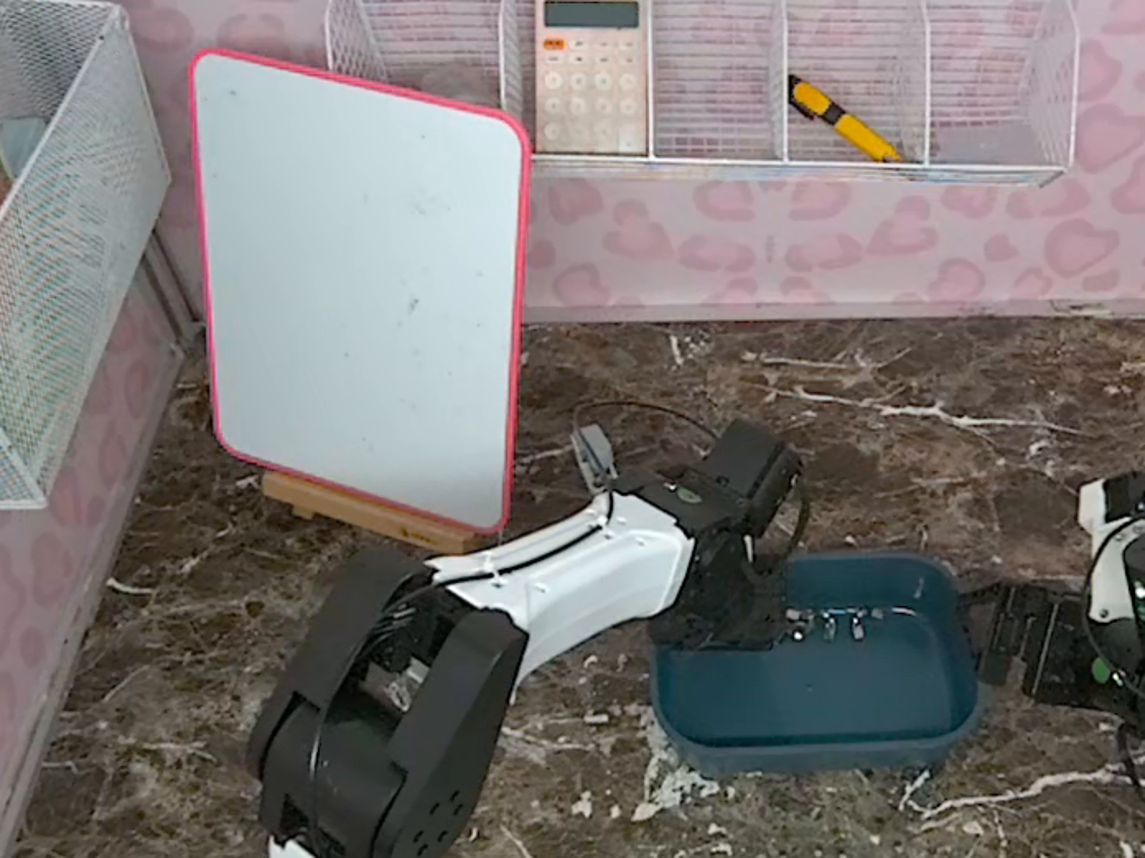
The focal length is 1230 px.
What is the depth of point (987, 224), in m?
1.19
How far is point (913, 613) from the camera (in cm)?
99.7
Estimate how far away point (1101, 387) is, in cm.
117.7
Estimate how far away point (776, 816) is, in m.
0.91
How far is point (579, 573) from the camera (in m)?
0.63
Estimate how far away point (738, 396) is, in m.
1.17
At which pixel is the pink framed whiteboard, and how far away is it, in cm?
(341, 287), 136.0 cm
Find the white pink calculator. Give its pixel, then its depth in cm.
(593, 45), 96.4 cm
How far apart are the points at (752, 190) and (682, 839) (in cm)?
59.0
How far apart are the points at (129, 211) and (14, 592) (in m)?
0.34
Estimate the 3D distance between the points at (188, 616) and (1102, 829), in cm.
74.3
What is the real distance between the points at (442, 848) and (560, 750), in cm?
38.4
